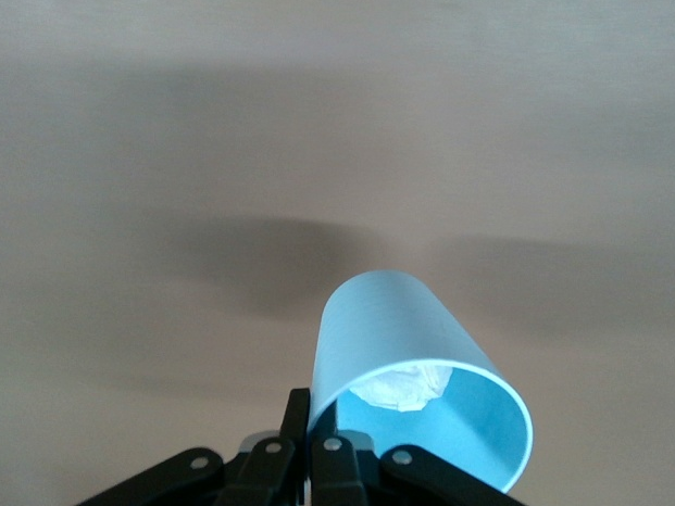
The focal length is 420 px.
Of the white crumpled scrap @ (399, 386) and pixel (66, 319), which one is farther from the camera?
pixel (66, 319)
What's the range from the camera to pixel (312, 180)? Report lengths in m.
0.267 meters
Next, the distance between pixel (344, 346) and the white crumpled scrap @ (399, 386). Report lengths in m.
0.061 meters
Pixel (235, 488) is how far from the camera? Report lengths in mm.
92 millimeters
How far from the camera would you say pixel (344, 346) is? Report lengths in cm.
15.1 centimeters
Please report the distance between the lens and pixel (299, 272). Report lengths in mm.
296 millimeters
